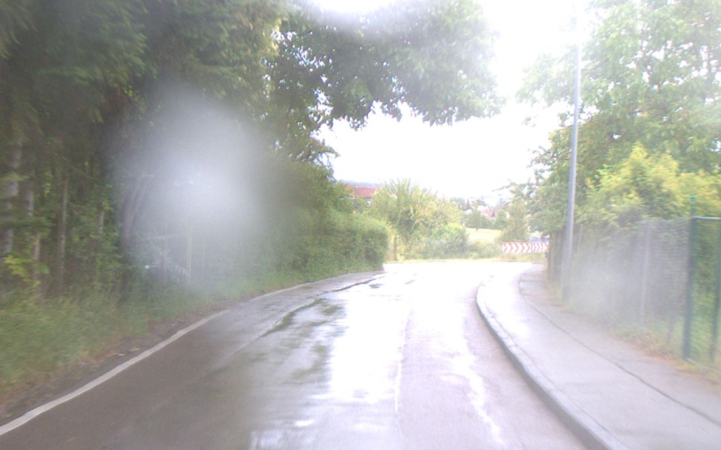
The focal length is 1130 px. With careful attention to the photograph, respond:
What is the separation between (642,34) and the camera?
2656cm

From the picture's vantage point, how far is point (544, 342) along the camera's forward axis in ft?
47.6

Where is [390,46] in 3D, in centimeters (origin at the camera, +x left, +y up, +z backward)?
(-46, 261, -1732)

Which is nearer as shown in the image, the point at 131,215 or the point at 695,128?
the point at 131,215

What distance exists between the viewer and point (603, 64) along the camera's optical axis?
28088mm

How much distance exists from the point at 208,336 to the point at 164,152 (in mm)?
3844

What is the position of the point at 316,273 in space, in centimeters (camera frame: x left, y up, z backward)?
(120, -128, -3111)

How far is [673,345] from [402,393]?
376 centimetres

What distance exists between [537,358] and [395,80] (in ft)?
28.6

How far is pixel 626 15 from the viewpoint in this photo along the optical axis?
85.4ft

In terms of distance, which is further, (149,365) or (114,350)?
(114,350)

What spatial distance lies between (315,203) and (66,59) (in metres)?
20.3

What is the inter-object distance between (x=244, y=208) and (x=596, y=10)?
1084 centimetres

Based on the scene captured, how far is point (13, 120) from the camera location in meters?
11.2

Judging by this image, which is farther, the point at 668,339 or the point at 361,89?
the point at 361,89

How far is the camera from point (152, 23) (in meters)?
12.5

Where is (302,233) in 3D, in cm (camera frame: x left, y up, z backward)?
(152, -21, -2933)

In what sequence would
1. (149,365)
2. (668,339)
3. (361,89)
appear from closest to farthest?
(149,365)
(668,339)
(361,89)

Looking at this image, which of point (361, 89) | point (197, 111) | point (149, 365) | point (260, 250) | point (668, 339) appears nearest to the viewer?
point (149, 365)

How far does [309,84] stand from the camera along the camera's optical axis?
66.7ft

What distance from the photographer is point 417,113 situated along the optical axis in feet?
59.6

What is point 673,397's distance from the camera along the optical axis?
9509 mm

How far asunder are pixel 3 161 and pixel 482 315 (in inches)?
393
